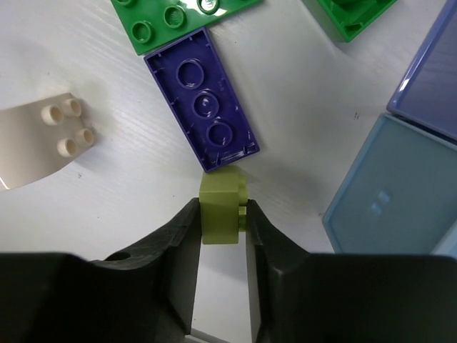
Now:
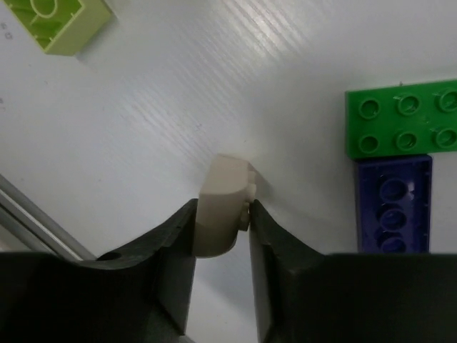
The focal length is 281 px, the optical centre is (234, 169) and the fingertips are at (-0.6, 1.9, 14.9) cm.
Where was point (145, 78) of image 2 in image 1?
out of view
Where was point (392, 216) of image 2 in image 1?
[208, 103]
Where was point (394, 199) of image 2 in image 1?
[196, 83]
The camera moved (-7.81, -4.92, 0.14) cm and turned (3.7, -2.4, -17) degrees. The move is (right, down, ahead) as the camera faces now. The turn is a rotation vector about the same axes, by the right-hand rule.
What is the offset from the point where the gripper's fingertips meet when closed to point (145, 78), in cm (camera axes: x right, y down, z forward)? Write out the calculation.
Match in image 1: out of view, so can't triangulate
Depth by eye ≈ 14.8 cm
Right of the camera = (x − centre x) × depth / focal length = (145 − 234) × 14.8 / 281 = -4.7 cm
Down from the camera = (y − centre y) × depth / focal length = (78 − 169) × 14.8 / 281 = -4.8 cm
Offset = (right, down, depth) − fingertips = (-4.7, -4.8, 14.8) − (-0.6, 1.9, 14.9) = (-4.1, -6.7, -0.1) cm
If I closed now, would that point be between the fingertips? no
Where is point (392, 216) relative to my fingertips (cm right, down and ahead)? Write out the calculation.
Match in image 1: (208, 103)
Lens distortion: small
With the camera's turn undone = (208, 103) rotated by (-3.7, 2.4, 17) degrees = (237, 119)
Disparity in x = 237 − 392 = -155 px
Pixels from centre = 237 − 234 = 3 px
Depth = (focal length × move right − pixels from centre × move ahead) / disparity = (281 × (-7.81) − 3 × 0.14) / (-155) = (-2194.61 − 0.42) / (-155) = -2195.03 / (-155) = 14.2 cm
Right of the camera = (x − centre x) × depth / focal length = (392 − 234) × 14.2 / 281 = 8.0 cm
Down from the camera = (y − centre y) × depth / focal length = (216 − 169) × 14.2 / 281 = 2.4 cm
Offset = (right, down, depth) − fingertips = (8.0, 2.4, 14.2) − (-0.6, 1.9, 14.9) = (8.6, 0.5, -0.7) cm
If I closed now, would that point be between the fingertips? no
